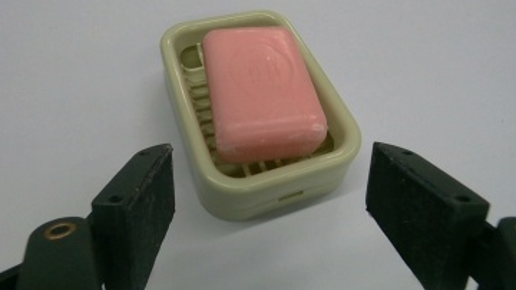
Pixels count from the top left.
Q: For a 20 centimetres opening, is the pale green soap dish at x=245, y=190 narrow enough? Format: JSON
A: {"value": true}
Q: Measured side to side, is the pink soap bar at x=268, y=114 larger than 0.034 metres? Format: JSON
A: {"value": true}
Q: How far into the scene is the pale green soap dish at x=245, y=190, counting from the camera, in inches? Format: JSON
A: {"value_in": 5.4}
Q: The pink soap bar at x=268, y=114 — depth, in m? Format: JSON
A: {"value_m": 0.143}
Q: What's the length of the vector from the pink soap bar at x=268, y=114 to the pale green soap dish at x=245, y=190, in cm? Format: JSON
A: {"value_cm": 3.6}
